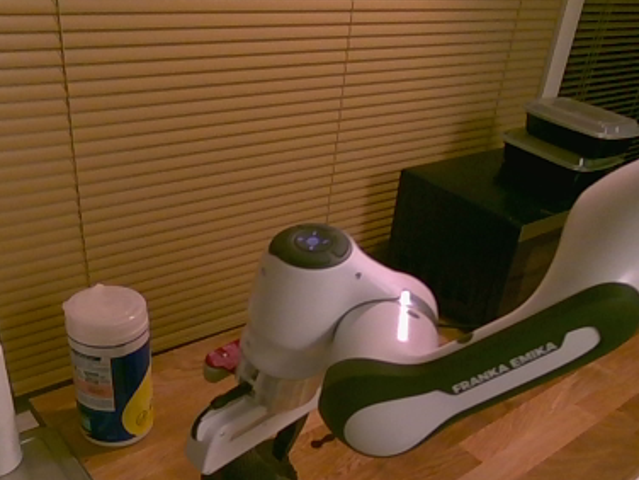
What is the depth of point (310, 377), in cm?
65.1
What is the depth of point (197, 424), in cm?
64.8
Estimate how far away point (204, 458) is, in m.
0.674
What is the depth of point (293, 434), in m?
0.806
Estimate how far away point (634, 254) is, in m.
0.481
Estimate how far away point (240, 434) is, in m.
0.688
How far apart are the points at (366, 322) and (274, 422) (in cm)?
19.5
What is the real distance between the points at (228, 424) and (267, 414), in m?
0.063
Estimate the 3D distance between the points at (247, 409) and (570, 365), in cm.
30.4
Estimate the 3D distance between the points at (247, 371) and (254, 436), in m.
0.088
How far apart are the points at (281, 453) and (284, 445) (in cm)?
1.9
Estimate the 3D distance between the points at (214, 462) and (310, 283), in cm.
22.8
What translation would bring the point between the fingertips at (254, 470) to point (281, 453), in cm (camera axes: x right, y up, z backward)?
3.3, 1.8, -1.6
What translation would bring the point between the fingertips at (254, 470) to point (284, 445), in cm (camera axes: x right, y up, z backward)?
3.7, 3.1, -0.2
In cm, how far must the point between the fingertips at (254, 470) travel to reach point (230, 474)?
7.4
